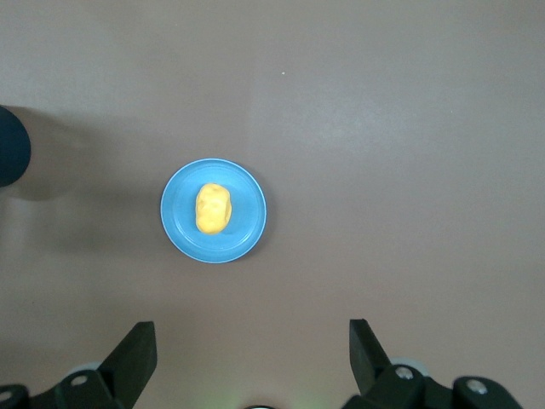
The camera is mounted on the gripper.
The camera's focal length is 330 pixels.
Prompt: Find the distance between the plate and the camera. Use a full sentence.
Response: The distance between the lens and the plate is 63.8 cm.

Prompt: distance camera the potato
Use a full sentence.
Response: The scene depth at the potato is 58.9 cm.

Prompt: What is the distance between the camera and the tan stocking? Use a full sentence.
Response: This photo doesn't show any tan stocking.

